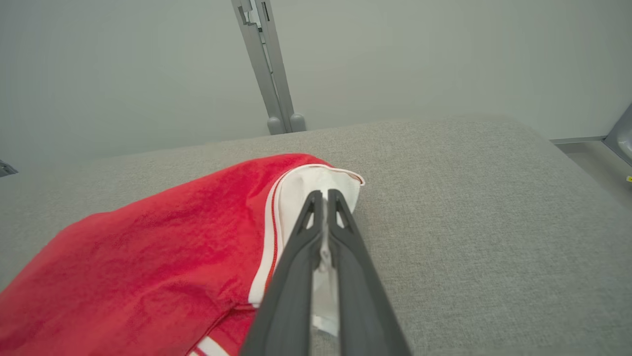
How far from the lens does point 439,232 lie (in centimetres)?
21.2

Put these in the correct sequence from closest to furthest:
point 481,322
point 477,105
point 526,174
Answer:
1. point 481,322
2. point 526,174
3. point 477,105

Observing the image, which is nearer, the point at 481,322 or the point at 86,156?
the point at 481,322

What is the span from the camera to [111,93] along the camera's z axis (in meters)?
0.59

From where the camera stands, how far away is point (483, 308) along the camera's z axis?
0.548 feet

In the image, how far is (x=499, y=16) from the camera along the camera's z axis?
0.49 metres

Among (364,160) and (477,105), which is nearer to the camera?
(364,160)

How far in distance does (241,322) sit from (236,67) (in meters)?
0.54

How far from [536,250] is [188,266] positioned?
10.81 inches

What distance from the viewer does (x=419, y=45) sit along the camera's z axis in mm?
531

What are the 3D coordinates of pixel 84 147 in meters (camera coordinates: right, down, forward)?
(-0.684, -0.085, 0.697)

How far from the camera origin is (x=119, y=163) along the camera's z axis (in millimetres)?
363

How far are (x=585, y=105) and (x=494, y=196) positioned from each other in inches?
27.99

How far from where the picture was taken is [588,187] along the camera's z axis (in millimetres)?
233

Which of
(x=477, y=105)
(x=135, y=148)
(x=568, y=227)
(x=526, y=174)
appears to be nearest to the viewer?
(x=568, y=227)

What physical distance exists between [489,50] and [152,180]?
0.70 metres

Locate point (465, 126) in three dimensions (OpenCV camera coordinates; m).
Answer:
(0.207, -0.068, 0.335)

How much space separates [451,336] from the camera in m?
0.16

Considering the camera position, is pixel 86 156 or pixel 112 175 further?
pixel 86 156

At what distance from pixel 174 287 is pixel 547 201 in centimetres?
33.0

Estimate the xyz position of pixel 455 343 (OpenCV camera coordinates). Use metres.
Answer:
(0.091, 0.109, 0.154)

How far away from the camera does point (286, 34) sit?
51.8 cm

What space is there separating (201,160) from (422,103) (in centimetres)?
54.6
